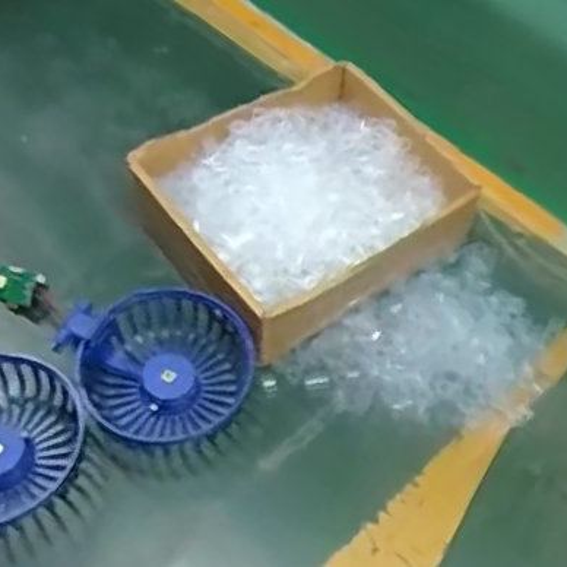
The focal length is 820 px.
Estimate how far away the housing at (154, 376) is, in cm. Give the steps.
Edges: (53, 347), (254, 347)
True span ~ 11.2 cm
Span in the image = 254 - 53 = 201 px
Distance from the camera = focal length * true span / span in the image = 820 * 11.2 / 201 = 45.7 cm
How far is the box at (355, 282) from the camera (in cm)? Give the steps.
Edges: (179, 271), (418, 123)
True span ~ 17.4 cm
Span in the image = sqrt((418 - 179)**2 + (271 - 123)**2) = 281 px
Distance from the camera = focal length * true span / span in the image = 820 * 17.4 / 281 = 50.8 cm
